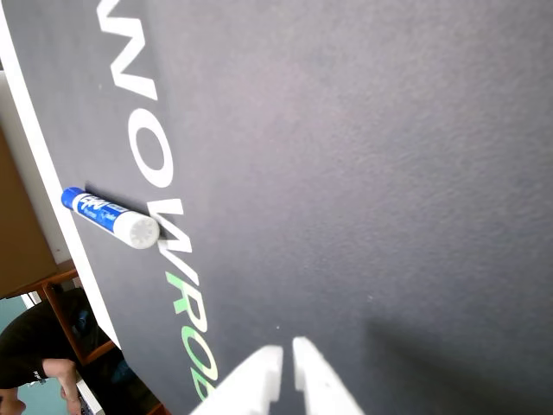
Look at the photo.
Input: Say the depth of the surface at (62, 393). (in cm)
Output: Estimated at 139.7 centimetres.
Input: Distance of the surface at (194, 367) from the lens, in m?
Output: Approximately 0.215 metres.
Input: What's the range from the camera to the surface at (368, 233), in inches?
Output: Roughly 3.3 inches from the viewpoint.
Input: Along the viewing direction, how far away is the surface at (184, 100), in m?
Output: Around 0.118 metres.
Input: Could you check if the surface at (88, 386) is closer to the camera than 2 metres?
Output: yes
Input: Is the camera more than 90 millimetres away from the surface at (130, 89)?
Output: yes
